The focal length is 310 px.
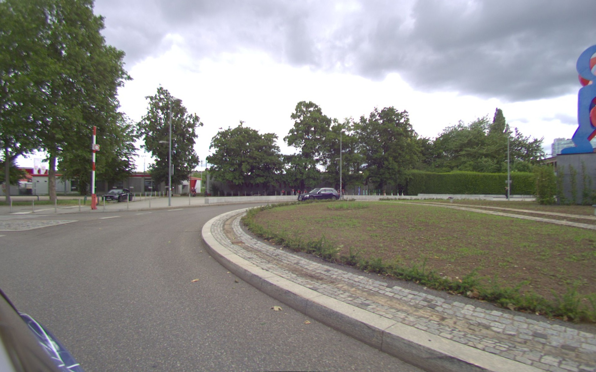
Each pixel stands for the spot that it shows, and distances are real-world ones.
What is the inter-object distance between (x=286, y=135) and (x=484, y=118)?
37992mm

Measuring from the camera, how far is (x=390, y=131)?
51.5 m

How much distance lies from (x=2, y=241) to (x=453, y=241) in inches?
501

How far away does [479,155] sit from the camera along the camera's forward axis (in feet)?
181

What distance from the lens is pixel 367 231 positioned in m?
8.14

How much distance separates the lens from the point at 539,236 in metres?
6.59

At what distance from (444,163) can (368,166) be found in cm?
1696

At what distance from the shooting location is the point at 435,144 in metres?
61.2

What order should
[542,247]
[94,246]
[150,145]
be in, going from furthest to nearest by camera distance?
[150,145] → [94,246] → [542,247]

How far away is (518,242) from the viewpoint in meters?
6.09

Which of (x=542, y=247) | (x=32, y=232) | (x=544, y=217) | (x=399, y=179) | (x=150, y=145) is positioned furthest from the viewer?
(x=399, y=179)

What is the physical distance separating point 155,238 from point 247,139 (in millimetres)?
40423

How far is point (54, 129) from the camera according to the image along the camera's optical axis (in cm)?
2579

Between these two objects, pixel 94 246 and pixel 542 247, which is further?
pixel 94 246

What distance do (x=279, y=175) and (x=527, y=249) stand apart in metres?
43.9

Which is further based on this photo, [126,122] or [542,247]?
[126,122]

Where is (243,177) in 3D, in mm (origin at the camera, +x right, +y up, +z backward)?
(-7756, 1154, -48187)

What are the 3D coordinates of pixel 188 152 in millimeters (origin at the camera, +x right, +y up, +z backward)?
(-16456, 5023, -48593)

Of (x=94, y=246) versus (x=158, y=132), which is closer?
(x=94, y=246)

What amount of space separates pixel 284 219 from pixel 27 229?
33.6ft

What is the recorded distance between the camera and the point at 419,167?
57627 millimetres

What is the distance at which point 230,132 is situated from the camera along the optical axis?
50857 mm

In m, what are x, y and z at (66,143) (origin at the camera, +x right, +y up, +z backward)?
(-20.48, 3.61, -27.97)
